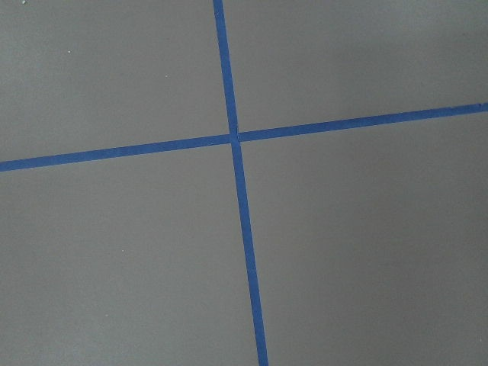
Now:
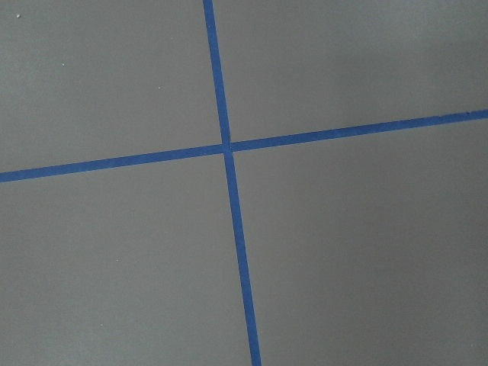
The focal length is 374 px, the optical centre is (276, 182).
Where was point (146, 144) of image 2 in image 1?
[153, 133]
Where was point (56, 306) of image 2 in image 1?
[61, 297]
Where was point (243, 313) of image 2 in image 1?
[249, 305]
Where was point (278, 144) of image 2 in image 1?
[286, 134]
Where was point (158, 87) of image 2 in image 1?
[165, 75]
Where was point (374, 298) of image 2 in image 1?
[383, 292]
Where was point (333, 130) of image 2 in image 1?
[342, 121]
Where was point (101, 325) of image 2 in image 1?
[106, 316]
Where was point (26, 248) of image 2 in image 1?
[30, 237]
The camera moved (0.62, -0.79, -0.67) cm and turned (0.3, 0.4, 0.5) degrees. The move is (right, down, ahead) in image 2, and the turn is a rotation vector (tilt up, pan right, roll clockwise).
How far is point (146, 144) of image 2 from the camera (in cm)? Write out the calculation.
Match in image 1: (153, 133)
Lens distortion: small
With the camera's turn undone = (153, 133) rotated by (-0.3, -0.4, -0.5) degrees = (150, 136)
Parallax in y = 136 - 144 = -8 px, too small to triangulate
Depth ~ 42.1 cm
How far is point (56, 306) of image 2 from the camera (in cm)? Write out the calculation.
Match in image 1: (61, 297)
Lens distortion: small
With the camera's turn undone = (61, 297) rotated by (-0.3, -0.4, -0.5) degrees = (58, 302)
Parallax in y = 302 - 306 = -4 px, too small to triangulate
Depth ~ 41.9 cm
